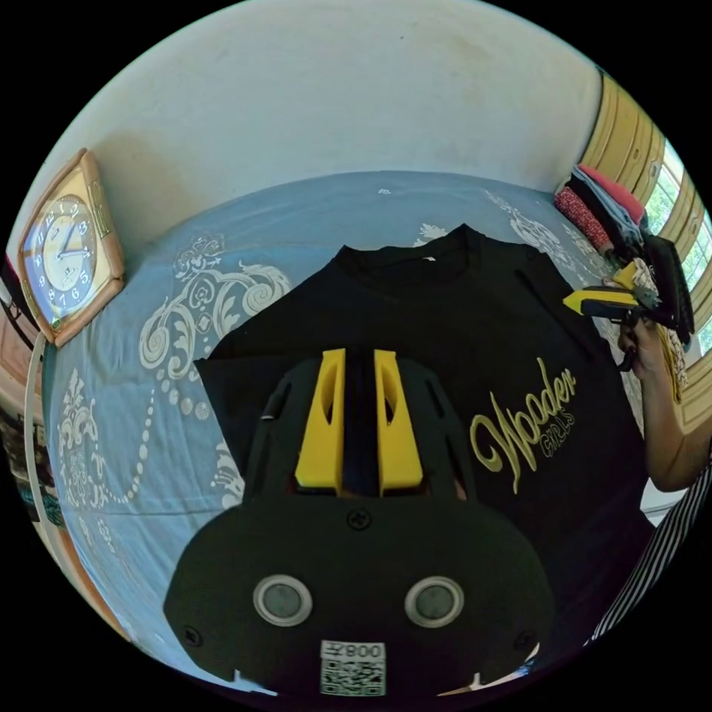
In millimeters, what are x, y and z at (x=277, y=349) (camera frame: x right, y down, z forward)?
(-77, -7, 200)

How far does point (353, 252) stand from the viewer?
0.822 feet

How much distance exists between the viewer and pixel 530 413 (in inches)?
7.33

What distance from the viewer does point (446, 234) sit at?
313mm

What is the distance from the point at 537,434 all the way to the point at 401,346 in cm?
18.9

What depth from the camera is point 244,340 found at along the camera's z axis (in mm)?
203

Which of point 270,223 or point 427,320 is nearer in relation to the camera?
point 427,320

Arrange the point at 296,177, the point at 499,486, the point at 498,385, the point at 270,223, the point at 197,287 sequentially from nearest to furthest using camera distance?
the point at 499,486 → the point at 498,385 → the point at 197,287 → the point at 270,223 → the point at 296,177

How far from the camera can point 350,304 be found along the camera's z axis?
0.746 feet

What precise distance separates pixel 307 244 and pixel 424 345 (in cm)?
21.8

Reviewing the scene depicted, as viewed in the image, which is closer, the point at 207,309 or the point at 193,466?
the point at 193,466

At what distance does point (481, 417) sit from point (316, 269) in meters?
0.259

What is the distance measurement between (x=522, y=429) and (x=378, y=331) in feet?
0.636

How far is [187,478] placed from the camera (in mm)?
150

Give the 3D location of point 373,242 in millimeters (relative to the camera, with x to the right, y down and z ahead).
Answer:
(25, -167, 286)

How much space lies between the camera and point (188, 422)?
17.5cm

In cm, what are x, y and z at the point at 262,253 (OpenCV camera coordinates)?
(-13.7, -14.9, 27.1)

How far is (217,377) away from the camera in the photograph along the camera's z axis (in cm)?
18.6

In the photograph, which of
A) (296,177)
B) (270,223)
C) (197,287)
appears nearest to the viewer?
(197,287)

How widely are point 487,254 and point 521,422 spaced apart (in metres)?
0.263

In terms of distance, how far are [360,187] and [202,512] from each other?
1.905 ft

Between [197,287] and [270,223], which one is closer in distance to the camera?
[197,287]

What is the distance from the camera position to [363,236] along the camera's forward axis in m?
0.291
